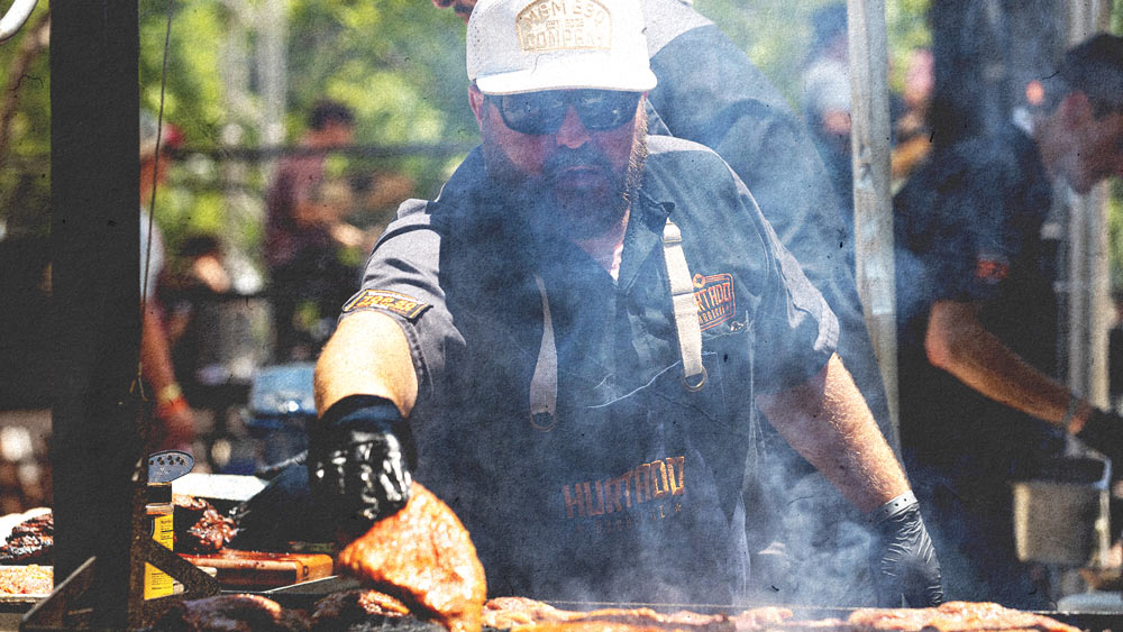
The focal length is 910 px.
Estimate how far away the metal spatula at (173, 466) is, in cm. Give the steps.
Edges: (147, 465), (194, 465)
Real size ≈ 12.6 cm
Apparent size = 194 - 147 = 47 px
Depth = focal length * real size / apparent size = 910 * 12.6 / 47 = 244.0 cm
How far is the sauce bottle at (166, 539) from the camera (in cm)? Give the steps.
Edges: (159, 483), (159, 597)
Real size ≈ 29.9 cm
Apparent size = 597 - 483 = 114 px
Depth = focal length * real size / apparent size = 910 * 29.9 / 114 = 238.7 cm
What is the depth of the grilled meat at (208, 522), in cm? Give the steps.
Edges: (175, 526), (236, 526)
Real size ≈ 19.8 cm
Apparent size = 236 - 175 = 61 px
Depth = focal length * real size / apparent size = 910 * 19.8 / 61 = 295.4 cm
